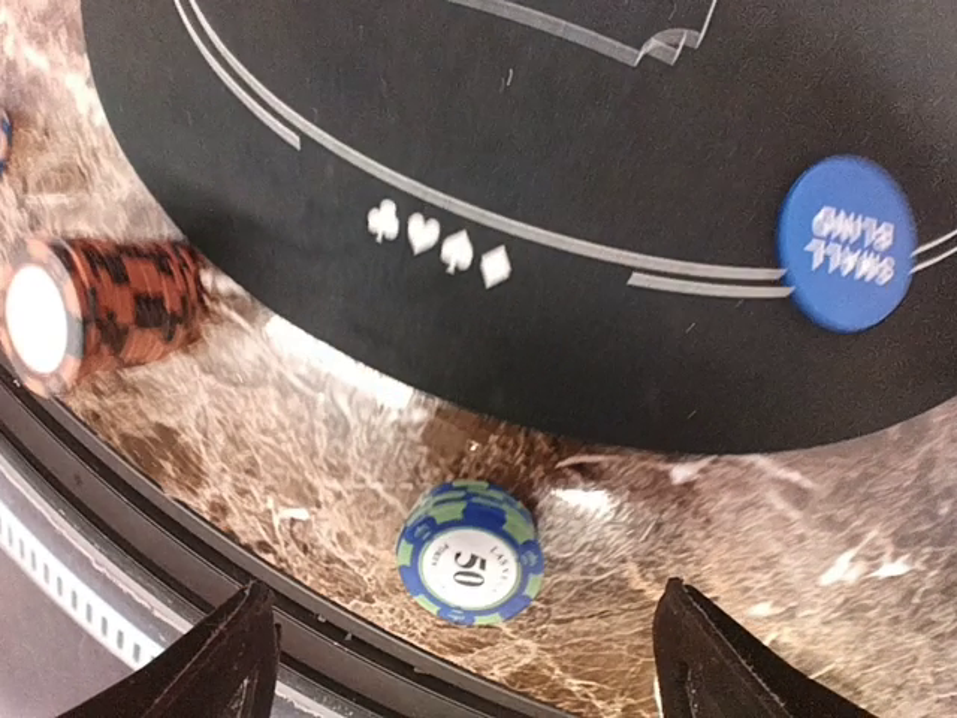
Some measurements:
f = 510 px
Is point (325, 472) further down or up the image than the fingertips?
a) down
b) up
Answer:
b
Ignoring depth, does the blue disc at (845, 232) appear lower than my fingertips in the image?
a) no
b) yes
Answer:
a
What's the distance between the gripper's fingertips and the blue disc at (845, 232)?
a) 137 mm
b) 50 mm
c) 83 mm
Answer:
a
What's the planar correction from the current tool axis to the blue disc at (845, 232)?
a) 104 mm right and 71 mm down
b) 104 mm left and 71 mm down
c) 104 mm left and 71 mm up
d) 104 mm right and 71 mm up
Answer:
d
